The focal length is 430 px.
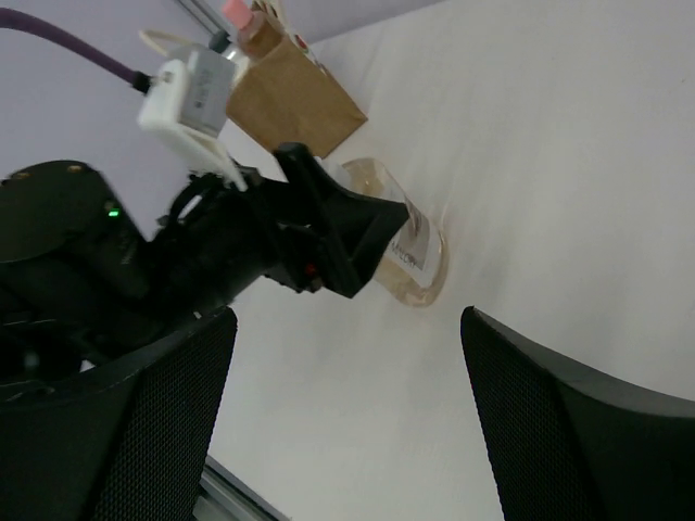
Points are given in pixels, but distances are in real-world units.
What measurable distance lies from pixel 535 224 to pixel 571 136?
0.10 metres

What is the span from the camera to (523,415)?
0.309ft

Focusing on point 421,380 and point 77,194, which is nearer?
point 77,194

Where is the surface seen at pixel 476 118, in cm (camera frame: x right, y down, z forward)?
(14.2, -16.8, 48.5)

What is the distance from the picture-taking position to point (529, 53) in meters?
0.48

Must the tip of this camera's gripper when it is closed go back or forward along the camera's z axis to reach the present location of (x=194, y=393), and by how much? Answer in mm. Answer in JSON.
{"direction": "back", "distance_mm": 38}

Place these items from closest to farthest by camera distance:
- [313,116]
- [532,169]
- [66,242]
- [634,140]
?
[66,242], [634,140], [532,169], [313,116]

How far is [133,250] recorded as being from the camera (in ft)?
0.65

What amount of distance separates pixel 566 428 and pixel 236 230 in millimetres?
199

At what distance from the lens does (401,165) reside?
0.53 metres

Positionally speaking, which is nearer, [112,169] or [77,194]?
[77,194]

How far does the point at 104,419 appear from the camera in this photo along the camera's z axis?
72 mm

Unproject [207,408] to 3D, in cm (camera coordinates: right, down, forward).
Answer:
(-4.1, 4.1, 12.1)

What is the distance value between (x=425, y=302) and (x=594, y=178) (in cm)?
18.9

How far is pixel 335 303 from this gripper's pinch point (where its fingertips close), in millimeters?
349

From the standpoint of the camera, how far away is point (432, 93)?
0.55 m

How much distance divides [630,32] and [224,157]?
0.43 metres

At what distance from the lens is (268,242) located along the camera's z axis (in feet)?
0.81

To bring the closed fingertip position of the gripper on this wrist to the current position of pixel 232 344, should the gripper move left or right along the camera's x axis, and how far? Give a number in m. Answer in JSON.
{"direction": "left", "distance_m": 0.040}

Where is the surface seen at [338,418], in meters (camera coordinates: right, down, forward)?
(-0.015, 0.155, 0.430)

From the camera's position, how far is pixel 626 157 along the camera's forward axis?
0.36 meters

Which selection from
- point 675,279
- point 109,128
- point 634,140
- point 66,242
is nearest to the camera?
point 66,242

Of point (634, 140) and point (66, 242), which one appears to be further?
point (634, 140)

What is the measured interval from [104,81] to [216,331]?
0.80 metres

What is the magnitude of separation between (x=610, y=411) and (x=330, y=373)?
41.2 centimetres

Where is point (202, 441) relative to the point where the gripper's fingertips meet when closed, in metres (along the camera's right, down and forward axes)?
(-0.041, 0.032, -0.032)

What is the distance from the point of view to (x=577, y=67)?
0.43 metres
